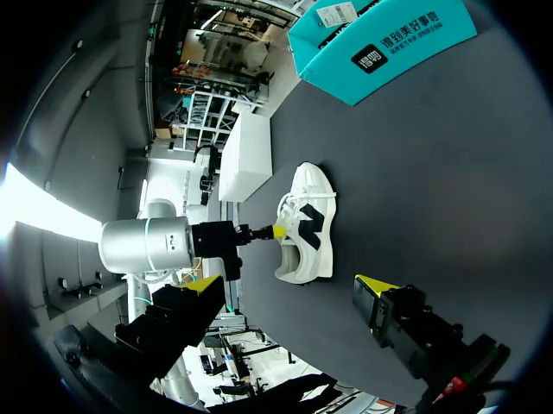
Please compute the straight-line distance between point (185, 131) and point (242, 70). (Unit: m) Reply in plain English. Best guess: 2.13 m.
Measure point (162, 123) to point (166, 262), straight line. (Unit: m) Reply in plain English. That's roughly 5.12 m.
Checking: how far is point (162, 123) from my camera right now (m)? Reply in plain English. 3.50 m from the camera.
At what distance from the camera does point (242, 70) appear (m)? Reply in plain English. Somewhere near 3.45 m.
